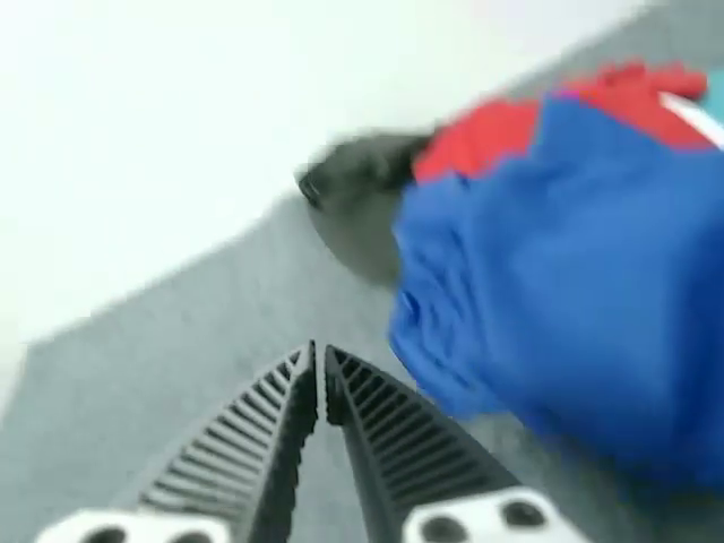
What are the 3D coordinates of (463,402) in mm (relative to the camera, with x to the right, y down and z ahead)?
(52, 64, 255)

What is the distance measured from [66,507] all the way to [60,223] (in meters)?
0.282

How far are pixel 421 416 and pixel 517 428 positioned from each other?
7.24 inches

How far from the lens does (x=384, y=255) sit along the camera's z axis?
397 mm

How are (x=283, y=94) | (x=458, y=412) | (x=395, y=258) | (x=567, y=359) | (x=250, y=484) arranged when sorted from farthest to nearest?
(x=283, y=94) > (x=395, y=258) > (x=458, y=412) > (x=567, y=359) > (x=250, y=484)

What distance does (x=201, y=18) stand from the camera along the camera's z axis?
426 mm

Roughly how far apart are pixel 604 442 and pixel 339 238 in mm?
275

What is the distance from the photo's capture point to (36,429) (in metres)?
0.477

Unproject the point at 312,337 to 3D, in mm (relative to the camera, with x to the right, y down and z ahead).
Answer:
(-35, 47, 380)

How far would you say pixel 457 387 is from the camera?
253mm

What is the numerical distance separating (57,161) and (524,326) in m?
0.462

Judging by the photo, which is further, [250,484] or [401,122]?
[401,122]

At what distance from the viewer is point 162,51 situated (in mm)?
436

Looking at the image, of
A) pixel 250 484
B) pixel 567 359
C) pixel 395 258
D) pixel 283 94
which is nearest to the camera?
pixel 250 484

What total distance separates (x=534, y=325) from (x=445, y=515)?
0.526 ft

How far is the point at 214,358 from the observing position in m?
0.421

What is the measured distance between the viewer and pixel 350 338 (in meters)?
0.361

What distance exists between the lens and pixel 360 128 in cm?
51.3

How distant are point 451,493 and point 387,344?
259 mm

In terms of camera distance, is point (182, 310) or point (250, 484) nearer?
point (250, 484)

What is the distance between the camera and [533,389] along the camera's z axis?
0.717ft

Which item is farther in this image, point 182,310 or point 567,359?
point 182,310

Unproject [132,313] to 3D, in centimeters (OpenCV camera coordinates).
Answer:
(-23.4, 4.0, 52.9)
